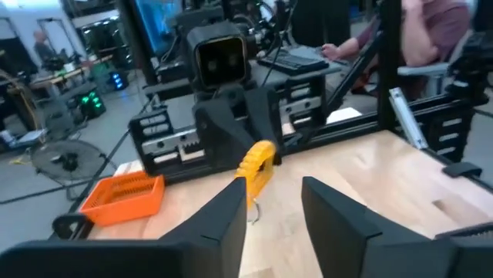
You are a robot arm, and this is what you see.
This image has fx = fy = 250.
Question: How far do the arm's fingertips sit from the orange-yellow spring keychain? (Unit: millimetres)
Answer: 31

